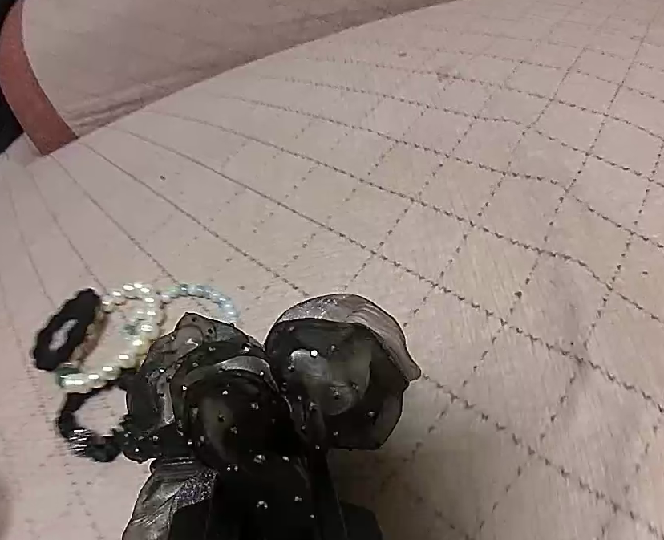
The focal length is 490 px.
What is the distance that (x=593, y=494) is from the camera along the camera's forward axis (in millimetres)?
121

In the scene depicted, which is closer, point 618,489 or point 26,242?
point 618,489

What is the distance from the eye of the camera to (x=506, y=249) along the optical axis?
19.2 centimetres

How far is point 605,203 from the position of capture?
18.9 centimetres

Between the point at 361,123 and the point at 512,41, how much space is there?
13.4 cm

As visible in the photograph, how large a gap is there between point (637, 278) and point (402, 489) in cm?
11.7

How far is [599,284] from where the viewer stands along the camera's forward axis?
166 millimetres

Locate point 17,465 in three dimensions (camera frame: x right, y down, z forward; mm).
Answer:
(-160, 97, 200)

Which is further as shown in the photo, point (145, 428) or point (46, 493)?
point (46, 493)

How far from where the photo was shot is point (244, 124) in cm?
34.1

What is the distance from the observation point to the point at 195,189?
0.993 feet

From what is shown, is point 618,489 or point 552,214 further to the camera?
point 552,214

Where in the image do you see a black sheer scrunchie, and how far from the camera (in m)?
(276,393), 0.100 m

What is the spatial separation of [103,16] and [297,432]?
1.698 feet

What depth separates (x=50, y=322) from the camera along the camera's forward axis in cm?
26.1

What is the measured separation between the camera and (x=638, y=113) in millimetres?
217

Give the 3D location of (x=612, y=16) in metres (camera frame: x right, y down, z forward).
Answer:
(0.218, -0.199, 0.297)

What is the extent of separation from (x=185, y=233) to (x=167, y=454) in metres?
0.189
